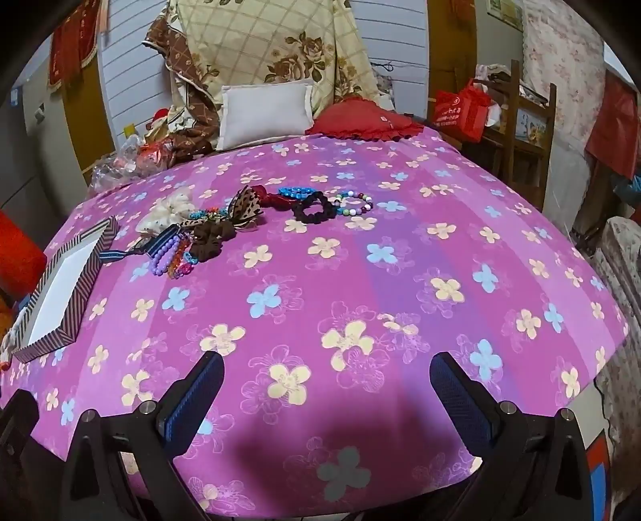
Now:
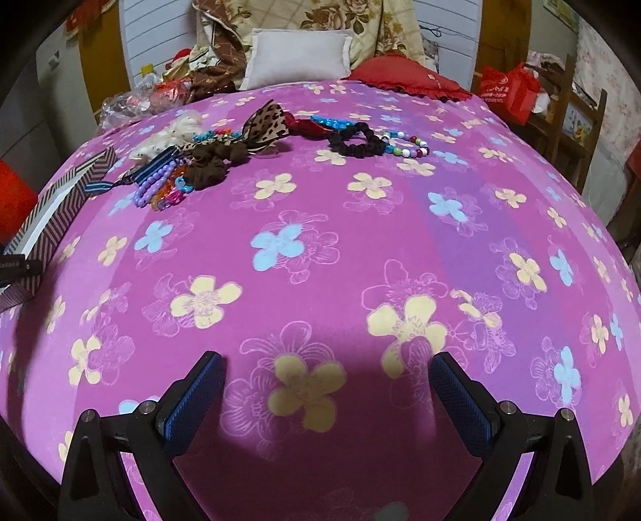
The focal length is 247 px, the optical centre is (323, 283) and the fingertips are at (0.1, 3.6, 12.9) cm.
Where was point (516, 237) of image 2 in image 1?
[440, 264]
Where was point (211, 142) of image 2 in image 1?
[205, 221]
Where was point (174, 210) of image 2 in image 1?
[187, 279]
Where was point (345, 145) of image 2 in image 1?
[305, 215]
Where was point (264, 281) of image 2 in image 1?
[258, 324]
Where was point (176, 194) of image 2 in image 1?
[186, 265]
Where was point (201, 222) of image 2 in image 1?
[210, 287]
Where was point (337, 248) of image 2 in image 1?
[301, 298]
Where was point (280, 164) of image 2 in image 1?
[259, 236]
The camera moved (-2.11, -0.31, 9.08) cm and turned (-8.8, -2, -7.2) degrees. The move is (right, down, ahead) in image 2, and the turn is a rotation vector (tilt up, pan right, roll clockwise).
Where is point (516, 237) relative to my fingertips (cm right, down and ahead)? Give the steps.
Same point in image 1: (440, 264)
Lens distortion: too large to triangulate
Depth by eye ≈ 17.0 cm
Right of the camera ≈ 17.5 cm
Down from the camera ≈ -4.3 cm
Offset = (right, down, depth) − fingertips = (17.5, -4.3, 17.0) − (0.1, 3.6, 12.9) = (17.4, -7.9, 4.1) cm
If I closed now, would that point be between the fingertips? no
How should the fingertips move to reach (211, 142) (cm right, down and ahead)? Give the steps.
Same point in image 1: (205, 221)
Lens distortion: too large to triangulate
Depth by eye ≈ 23.0 cm
Right of the camera ≈ -12.9 cm
Down from the camera ≈ -16.3 cm
Offset = (right, down, depth) − fingertips = (-12.9, -16.3, 23.0) − (0.1, 3.6, 12.9) = (-13.0, -19.9, 10.1) cm
If I closed now, would that point be between the fingertips? no
